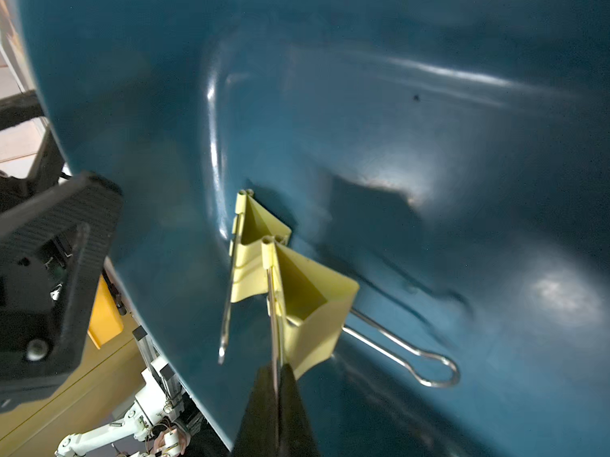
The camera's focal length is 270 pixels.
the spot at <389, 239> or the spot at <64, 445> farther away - The spot at <64, 445>.
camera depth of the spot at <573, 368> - 8.4 cm.
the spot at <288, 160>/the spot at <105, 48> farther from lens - The spot at <288, 160>.
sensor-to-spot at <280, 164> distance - 11.0 cm.
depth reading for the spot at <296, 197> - 11.4 cm.
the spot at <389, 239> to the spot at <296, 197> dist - 4.0 cm.
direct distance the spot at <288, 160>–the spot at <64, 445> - 116.0 cm.
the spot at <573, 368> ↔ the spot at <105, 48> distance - 16.0 cm.
